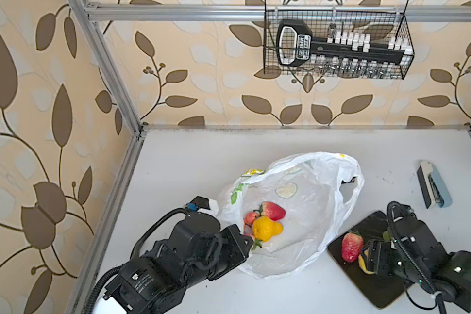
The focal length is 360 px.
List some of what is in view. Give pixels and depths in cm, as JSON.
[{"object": "grey blue stapler", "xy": [430, 183], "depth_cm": 104.4}]
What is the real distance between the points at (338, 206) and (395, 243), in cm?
15.5
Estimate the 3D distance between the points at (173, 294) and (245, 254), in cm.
15.1
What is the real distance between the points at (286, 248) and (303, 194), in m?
0.178
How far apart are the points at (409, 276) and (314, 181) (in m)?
0.303
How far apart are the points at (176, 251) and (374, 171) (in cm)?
74.4
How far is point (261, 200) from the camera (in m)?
1.019
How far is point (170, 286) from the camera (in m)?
0.489
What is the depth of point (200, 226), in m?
0.522
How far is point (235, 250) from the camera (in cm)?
62.0
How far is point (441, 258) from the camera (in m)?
0.614
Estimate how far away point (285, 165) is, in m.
0.758
